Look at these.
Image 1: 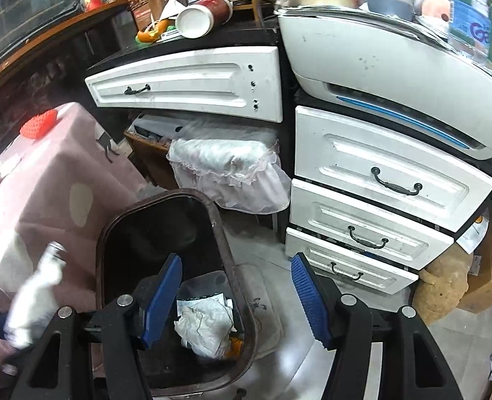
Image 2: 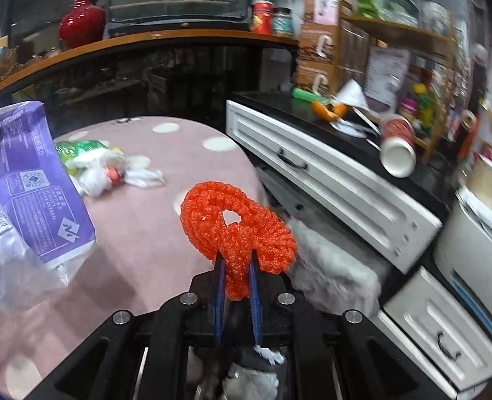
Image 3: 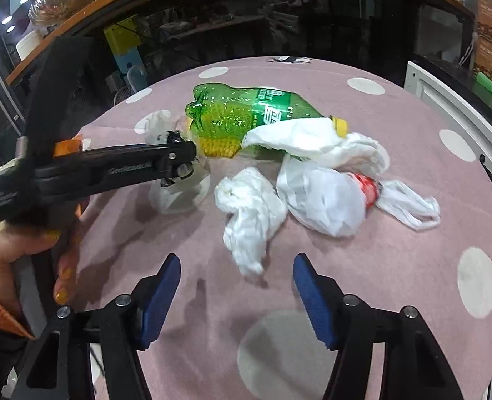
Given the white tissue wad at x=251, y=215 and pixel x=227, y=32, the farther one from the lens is pixel x=227, y=32.
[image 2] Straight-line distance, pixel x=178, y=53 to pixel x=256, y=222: 2111 millimeters.
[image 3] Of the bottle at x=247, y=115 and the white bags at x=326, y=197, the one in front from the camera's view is the white bags.
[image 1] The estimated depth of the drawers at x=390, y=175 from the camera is 342 millimeters.
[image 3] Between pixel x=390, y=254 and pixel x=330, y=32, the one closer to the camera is pixel x=390, y=254.
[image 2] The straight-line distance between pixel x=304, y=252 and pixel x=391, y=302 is 288 millimeters.
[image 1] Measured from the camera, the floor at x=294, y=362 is 554 millimeters away.
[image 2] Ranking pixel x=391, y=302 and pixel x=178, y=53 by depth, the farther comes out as pixel x=178, y=53.
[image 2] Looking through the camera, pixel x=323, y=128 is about 484 millimeters away.
